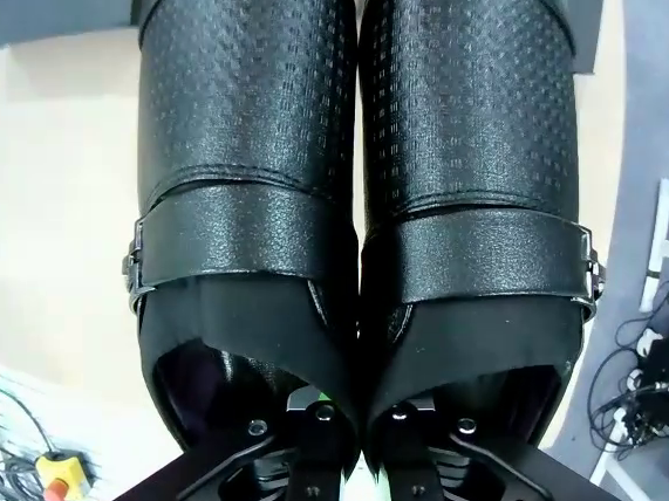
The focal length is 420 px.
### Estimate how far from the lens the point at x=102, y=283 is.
15.4 inches

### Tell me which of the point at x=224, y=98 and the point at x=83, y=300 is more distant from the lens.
the point at x=83, y=300

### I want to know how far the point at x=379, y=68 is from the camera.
4.5 inches

